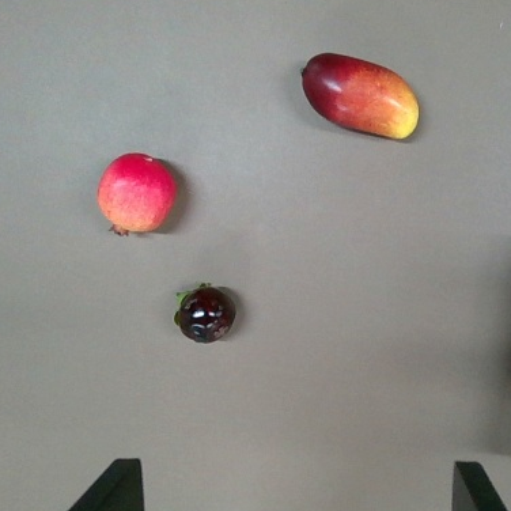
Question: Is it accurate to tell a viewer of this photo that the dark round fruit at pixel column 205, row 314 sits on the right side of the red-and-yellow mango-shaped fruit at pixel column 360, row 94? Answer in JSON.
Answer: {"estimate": "no"}

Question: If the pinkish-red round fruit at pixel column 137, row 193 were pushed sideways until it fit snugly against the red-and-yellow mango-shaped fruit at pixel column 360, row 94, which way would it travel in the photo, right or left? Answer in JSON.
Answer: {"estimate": "right"}

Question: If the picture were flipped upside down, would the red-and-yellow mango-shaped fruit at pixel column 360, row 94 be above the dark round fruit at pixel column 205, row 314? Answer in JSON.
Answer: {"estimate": "no"}

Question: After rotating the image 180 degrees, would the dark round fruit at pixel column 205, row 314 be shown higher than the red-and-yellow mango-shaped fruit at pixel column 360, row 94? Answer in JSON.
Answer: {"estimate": "yes"}

